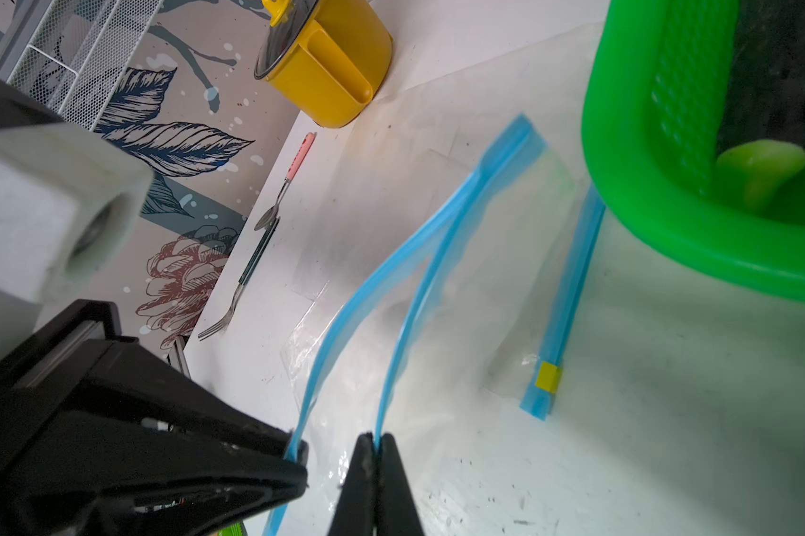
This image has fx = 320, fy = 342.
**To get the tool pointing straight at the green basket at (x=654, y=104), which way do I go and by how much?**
10.3 cm right / 8.6 cm up.

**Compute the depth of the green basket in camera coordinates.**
~11.9 cm.

